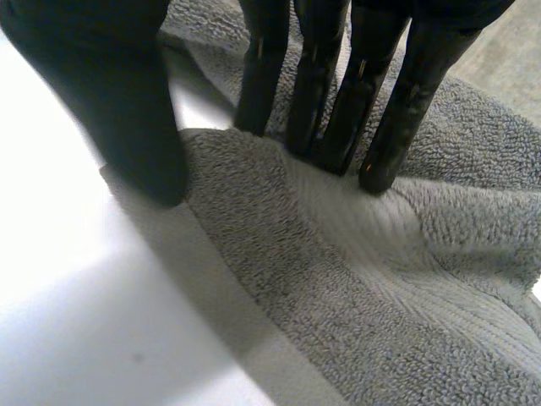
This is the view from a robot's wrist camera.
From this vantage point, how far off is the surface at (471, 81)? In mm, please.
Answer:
~640 millimeters
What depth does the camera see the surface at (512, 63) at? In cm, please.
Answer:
~59.1 centimeters
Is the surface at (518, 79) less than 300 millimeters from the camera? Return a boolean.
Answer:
False
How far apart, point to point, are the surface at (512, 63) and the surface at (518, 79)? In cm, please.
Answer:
~2.9 centimeters
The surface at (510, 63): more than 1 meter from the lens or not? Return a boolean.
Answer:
False
